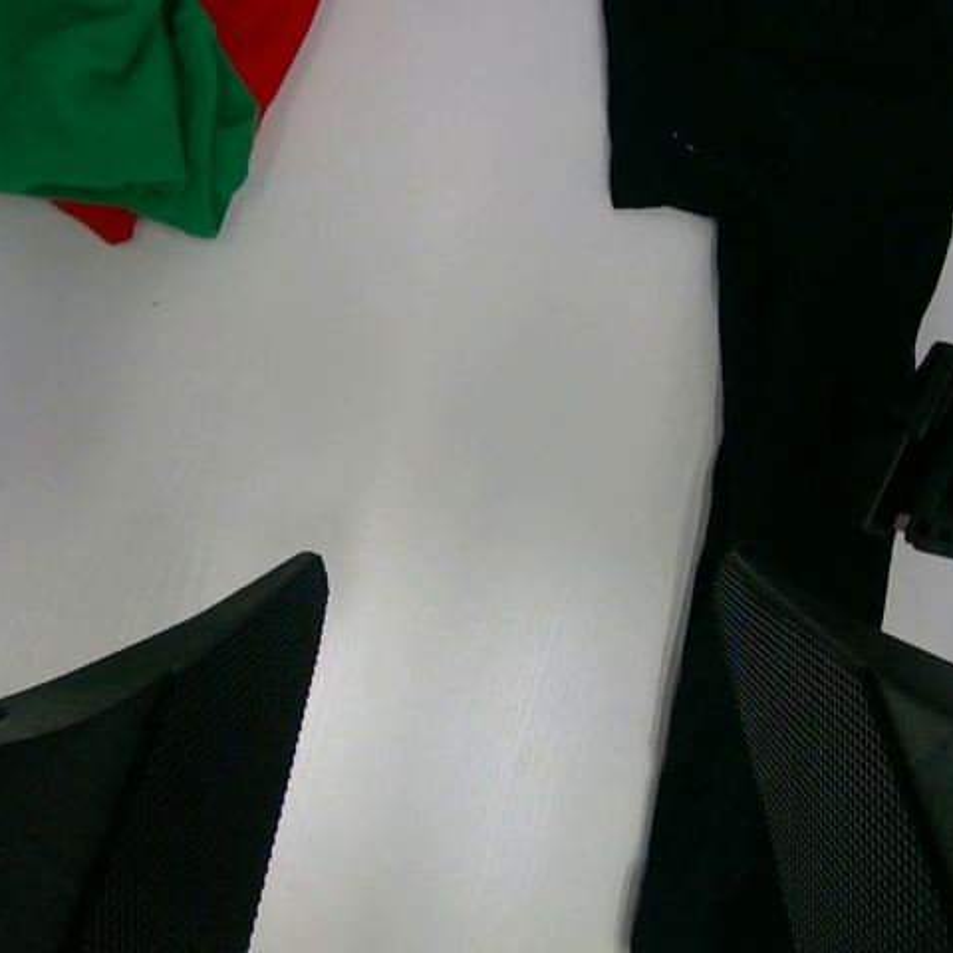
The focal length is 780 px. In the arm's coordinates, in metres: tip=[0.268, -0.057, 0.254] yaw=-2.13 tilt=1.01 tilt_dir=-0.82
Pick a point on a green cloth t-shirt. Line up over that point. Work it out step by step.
Green cloth t-shirt: pixel (82, 100)
Spot straight below the gripper: (332, 556)
Gap right in the picture ~ -0.103 m
Gap up in the picture ~ 0.169 m
Picture right, in the arm's axes = (cos(yaw), sin(yaw)) = (cos(-2.13), sin(-2.13)) = (-0.531, -0.848)
Picture up, in the arm's axes = (-sin(yaw), cos(yaw)) = (0.848, -0.531)
Move = gap right * picture right + gap up * picture up = -0.103 * (-0.531, -0.848) + 0.169 * (0.848, -0.531) = (0.198, -0.002) m
New position = tip + move = (0.268, -0.057) + (0.198, -0.002) = (0.466, -0.059) m
Distance to move = sqrt(0.198**2 + (-0.002)**2) = 0.198 m
Already lined up (within 0.02 m)? 0.198 >= 0.02, so no
